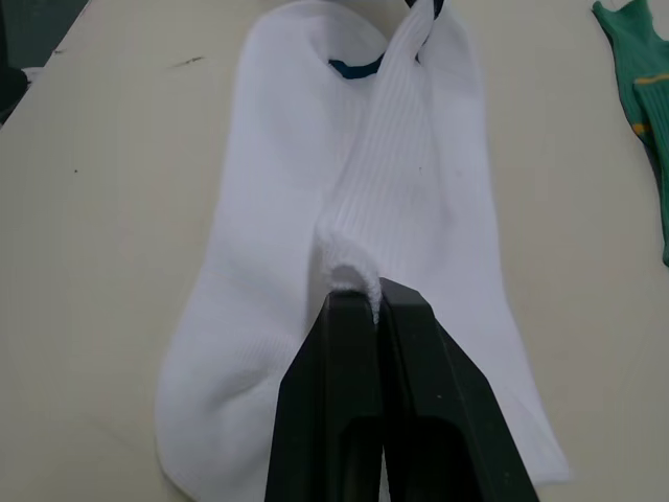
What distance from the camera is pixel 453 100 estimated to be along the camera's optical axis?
0.620 feet

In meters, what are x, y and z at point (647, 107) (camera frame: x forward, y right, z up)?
(0.294, 0.229, 0.103)

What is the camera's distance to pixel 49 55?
14.6cm

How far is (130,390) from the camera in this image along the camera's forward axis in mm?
104

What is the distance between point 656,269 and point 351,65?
198 millimetres

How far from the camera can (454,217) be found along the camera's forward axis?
5.86 inches

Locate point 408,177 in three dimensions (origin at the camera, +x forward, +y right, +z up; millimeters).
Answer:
(137, 25, 24)

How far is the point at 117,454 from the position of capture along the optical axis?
98 millimetres

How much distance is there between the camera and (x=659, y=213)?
0.252 metres

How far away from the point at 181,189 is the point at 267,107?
0.054 m

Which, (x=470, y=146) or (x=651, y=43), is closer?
(x=470, y=146)

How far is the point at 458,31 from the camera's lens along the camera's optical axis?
0.699ft

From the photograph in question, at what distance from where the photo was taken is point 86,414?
0.330ft

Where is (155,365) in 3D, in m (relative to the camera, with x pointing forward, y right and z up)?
(0.108, -0.047, -0.031)

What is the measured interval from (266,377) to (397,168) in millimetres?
78

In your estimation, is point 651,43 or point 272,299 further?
point 651,43

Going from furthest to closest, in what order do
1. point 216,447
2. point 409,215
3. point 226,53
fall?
point 226,53, point 409,215, point 216,447

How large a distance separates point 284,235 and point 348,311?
5.1 cm

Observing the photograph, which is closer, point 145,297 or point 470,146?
point 145,297

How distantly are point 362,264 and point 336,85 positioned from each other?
0.401ft

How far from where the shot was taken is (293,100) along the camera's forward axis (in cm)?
17.5

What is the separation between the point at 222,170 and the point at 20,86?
71mm

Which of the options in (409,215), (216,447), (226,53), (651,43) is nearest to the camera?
(216,447)
